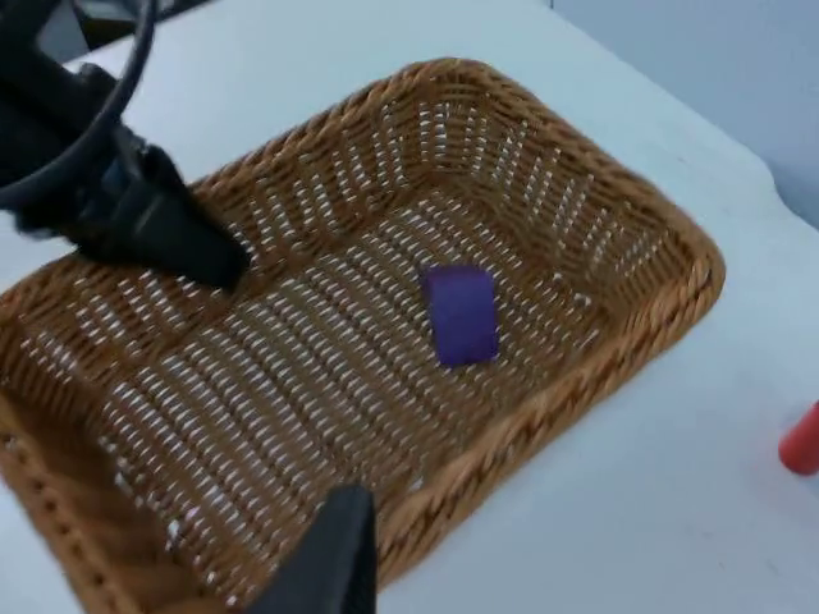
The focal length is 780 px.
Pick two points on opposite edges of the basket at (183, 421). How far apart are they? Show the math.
True size ≈ 36.7 cm
Edge pixels: (36, 525), (647, 183)
Apparent size = sqrt((647 - 36)^2 + (525 - 183)^2) = 700 px
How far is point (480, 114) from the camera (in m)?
0.55
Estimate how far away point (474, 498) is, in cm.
32.4
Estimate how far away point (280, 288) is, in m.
0.56
